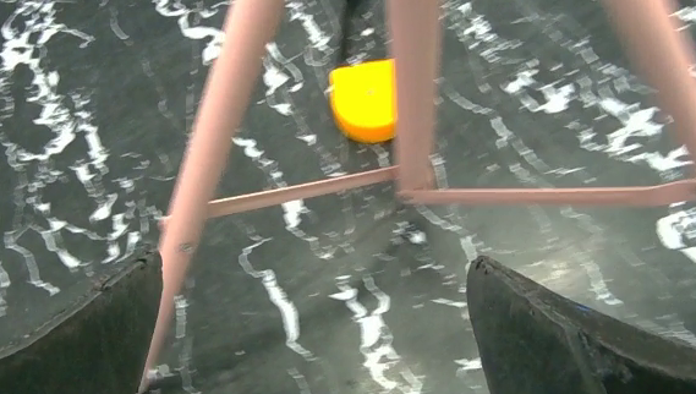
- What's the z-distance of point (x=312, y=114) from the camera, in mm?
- 382mm from the camera.
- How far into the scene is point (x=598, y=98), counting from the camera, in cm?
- Roughly 36.2cm from the viewpoint.
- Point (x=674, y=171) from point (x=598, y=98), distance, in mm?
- Around 67mm.
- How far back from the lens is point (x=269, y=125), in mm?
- 382mm.
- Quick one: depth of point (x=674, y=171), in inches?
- 13.1in or so.
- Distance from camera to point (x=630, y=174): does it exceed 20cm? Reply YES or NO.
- YES
